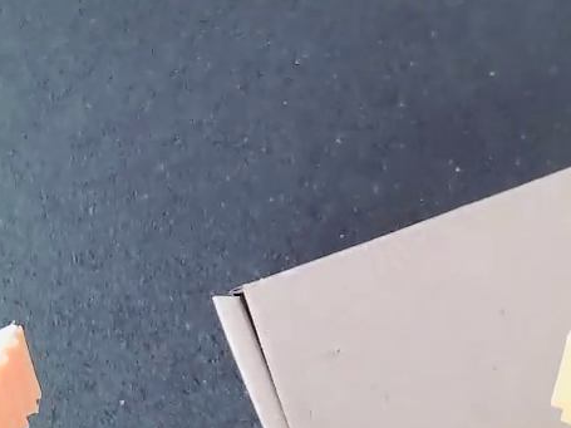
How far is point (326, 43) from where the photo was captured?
0.870ft

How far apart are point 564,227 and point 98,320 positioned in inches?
6.61

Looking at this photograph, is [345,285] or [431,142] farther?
[431,142]

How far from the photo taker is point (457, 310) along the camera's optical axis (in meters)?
0.16

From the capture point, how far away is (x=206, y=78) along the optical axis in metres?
0.26

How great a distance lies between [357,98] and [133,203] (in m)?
0.09

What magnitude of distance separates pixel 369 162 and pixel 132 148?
0.09 meters

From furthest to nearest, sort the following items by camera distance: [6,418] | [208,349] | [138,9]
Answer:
1. [138,9]
2. [208,349]
3. [6,418]

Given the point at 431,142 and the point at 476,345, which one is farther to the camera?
the point at 431,142

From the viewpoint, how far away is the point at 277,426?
0.16m

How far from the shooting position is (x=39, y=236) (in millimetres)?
253

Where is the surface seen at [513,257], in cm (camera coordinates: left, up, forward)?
(-5.6, -1.1, 16.2)

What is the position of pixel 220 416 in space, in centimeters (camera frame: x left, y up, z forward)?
(2.4, -7.3, 24.3)

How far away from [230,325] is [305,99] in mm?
123

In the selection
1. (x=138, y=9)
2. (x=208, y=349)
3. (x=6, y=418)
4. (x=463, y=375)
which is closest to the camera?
(x=6, y=418)

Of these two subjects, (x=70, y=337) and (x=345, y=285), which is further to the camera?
(x=70, y=337)

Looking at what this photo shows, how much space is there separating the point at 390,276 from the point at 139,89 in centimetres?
14.5

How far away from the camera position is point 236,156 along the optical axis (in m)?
0.26

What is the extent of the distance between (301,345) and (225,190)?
10.7 centimetres

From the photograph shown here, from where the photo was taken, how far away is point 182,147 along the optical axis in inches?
10.18

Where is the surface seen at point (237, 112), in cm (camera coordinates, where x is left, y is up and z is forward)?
(1.8, 3.9, 26.1)

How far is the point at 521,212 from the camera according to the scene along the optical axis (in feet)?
0.54

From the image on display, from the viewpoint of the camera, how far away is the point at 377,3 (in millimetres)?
268
